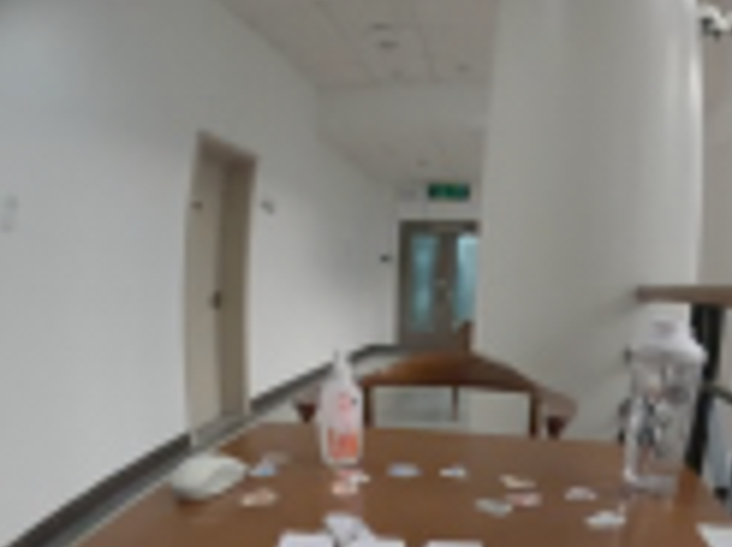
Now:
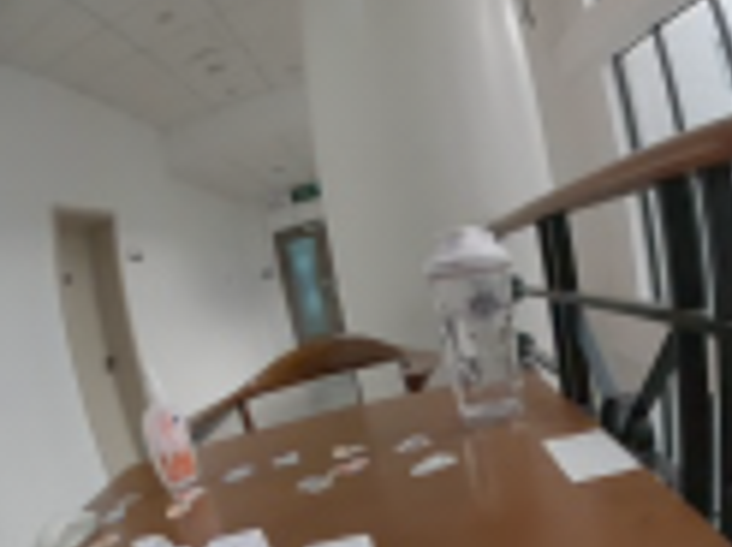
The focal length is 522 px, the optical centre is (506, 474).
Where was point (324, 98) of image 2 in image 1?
[506, 116]
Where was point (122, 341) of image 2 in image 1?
[235, 283]
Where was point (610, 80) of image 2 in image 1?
out of view
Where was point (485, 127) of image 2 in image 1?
[653, 193]
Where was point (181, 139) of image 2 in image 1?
[337, 105]
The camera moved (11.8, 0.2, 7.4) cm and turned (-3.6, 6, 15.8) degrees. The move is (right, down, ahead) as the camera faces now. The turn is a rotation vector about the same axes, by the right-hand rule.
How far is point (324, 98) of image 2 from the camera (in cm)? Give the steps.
Match in image 1: (506, 116)
Lens distortion: too large to triangulate
Estimated depth ≈ 138.2 cm
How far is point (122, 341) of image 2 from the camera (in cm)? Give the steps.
Match in image 1: (235, 283)
Lens distortion: too large to triangulate
Estimated depth ≈ 290.5 cm
